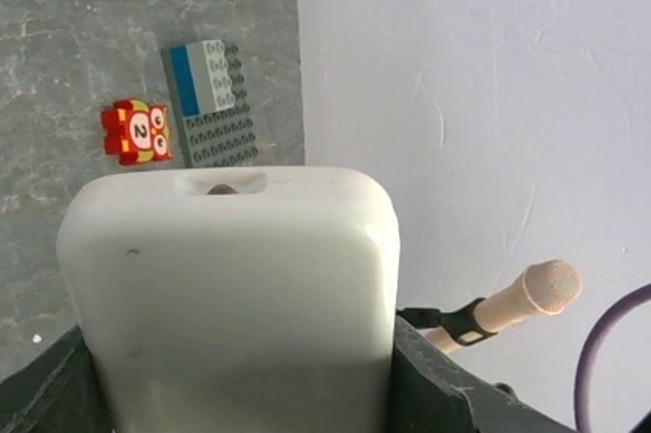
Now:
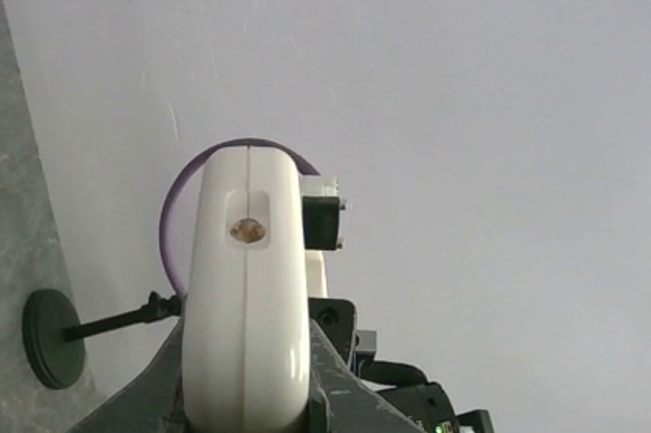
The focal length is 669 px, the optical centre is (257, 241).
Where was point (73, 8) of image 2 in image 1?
[361, 4]
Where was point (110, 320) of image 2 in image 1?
hidden
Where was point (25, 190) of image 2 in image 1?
hidden
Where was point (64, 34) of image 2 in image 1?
[347, 29]
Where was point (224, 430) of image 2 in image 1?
moved
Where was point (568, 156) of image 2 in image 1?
out of view
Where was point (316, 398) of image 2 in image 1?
on the gripper
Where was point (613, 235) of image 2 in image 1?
out of view
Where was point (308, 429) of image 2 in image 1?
on the gripper
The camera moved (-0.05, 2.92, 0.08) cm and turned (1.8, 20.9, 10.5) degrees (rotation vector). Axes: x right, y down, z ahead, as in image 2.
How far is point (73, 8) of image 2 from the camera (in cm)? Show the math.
Match in image 1: (361, 4)
Lens distortion: small
With the camera's turn undone = (361, 4) rotated by (-1.8, -20.9, -10.5) degrees = (71, 30)
Shift in y = 30 − 8 = 22 px
Pixels from centre = 30 − 241 = -211 px
Depth = (focal length × move down − pixels from centre × move ahead) / shift = (669 × 2.92 − (-211) × 0.08) / 22 = (1953.48 − (-16.88)) / 22 = 1970.36 / 22 = 89.6 cm
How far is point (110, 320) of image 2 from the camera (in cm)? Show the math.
Match in image 1: hidden, so can't triangulate
Depth ≈ 74.5 cm
